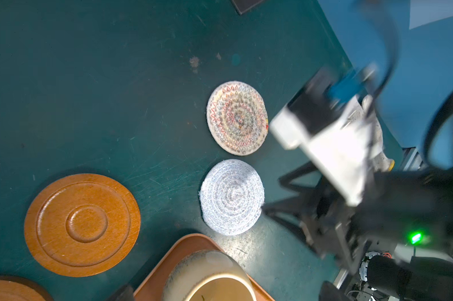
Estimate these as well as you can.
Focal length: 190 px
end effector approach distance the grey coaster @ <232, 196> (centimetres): 17.8
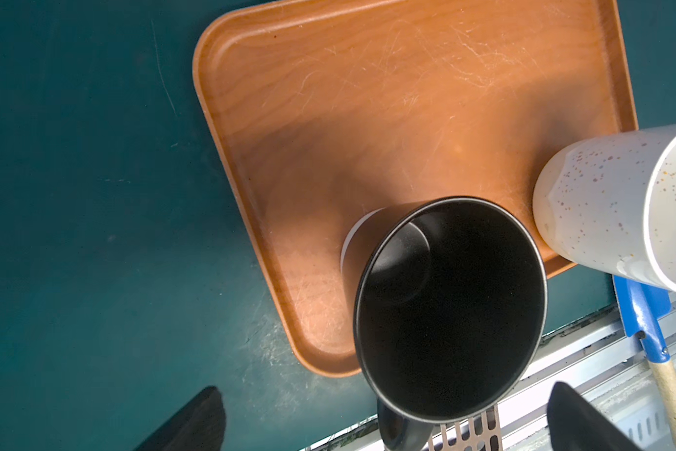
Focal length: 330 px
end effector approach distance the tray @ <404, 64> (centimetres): 17.5
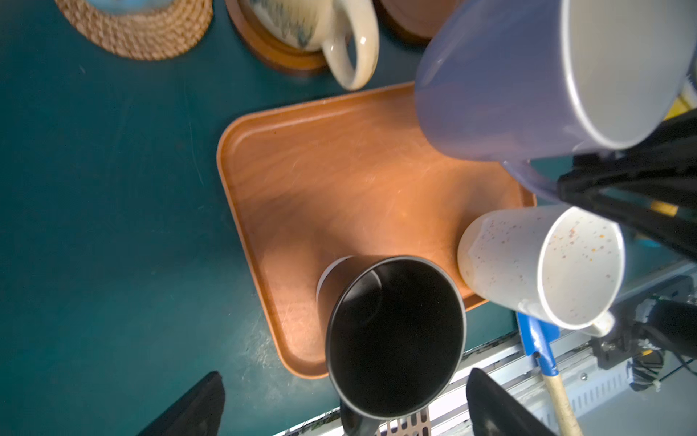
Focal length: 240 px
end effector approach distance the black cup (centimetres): 7.2
